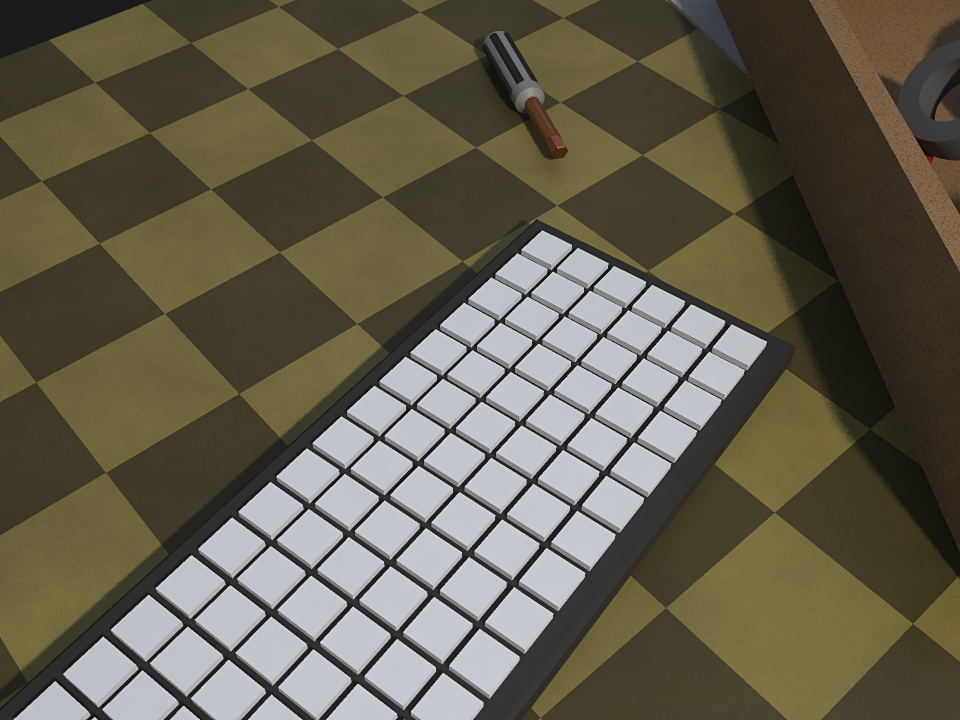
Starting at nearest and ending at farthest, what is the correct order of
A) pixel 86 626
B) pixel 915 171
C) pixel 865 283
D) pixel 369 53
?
pixel 86 626 → pixel 915 171 → pixel 865 283 → pixel 369 53

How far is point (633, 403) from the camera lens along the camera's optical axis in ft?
1.327

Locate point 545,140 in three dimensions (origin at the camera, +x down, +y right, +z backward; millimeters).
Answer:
(-110, 33, -526)

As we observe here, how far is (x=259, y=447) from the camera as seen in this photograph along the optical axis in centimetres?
41.1

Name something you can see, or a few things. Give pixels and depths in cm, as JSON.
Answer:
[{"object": "keyboard", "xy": [439, 511], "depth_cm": 37.5}]

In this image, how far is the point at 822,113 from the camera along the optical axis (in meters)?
0.478

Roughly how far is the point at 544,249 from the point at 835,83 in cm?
14.7

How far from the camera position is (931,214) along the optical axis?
0.386 meters

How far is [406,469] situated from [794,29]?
29.3cm

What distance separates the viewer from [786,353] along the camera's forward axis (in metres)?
0.427

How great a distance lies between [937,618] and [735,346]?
12.5 cm

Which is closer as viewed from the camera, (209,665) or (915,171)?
(209,665)

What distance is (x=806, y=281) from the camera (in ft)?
1.552

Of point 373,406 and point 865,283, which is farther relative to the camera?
point 865,283

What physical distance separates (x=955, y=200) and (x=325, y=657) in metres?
0.365

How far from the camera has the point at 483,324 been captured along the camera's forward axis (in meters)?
0.432

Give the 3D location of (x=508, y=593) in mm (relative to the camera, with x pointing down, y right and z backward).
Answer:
(79, 10, -354)

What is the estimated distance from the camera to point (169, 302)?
46.4 cm
